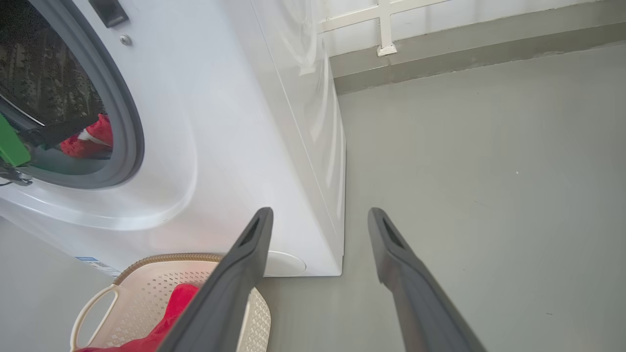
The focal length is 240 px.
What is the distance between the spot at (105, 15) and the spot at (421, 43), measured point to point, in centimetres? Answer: Approximately 111.4 centimetres.
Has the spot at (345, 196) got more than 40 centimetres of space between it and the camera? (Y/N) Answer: Y
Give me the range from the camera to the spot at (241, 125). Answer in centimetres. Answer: It's roughly 22.1 centimetres from the lens.
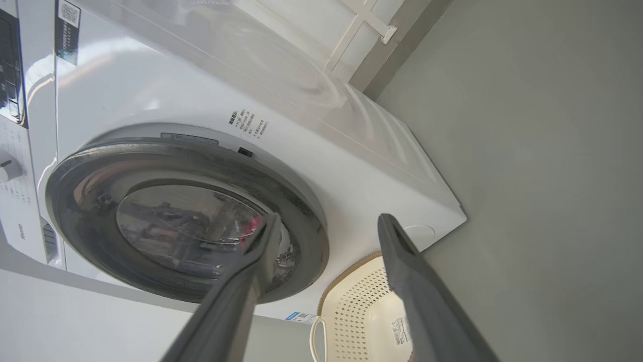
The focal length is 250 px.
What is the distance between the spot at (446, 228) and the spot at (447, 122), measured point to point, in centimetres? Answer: Approximately 33.9 centimetres.
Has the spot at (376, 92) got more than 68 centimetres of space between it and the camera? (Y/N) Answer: Y
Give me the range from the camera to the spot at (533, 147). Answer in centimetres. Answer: It's roughly 46.7 centimetres from the lens.
